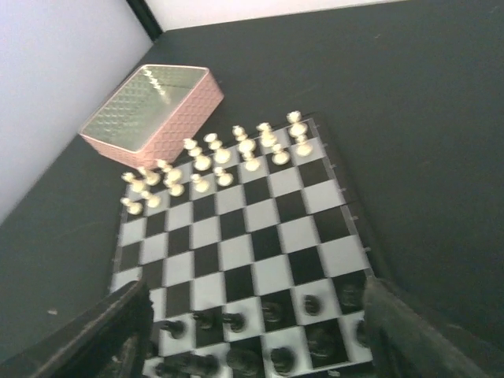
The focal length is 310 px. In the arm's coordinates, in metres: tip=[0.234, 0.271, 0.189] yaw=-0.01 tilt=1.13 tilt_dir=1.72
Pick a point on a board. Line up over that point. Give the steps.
Board: at (273, 236)
Spot straight below the gripper: (331, 369)
Offset right in the picture ≈ -0.038 m
Offset up in the picture ≈ 0.114 m
Picture right, in the arm's axes = (cos(yaw), sin(yaw)) = (cos(-0.01), sin(-0.01)) = (1.000, -0.010)
Picture up, in the arm's axes = (-sin(yaw), cos(yaw)) = (0.010, 1.000)
Move = offset right * picture right + offset up * picture up = -0.038 * (1.000, -0.010) + 0.114 * (0.010, 1.000) = (-0.037, 0.114) m
New position = tip + move = (0.234, 0.271) + (-0.037, 0.114) = (0.197, 0.385) m
Length of the move = sqrt((-0.037)^2 + 0.114^2) = 0.120 m
Already lined up (within 0.02 m)? 0.120 >= 0.02, so no
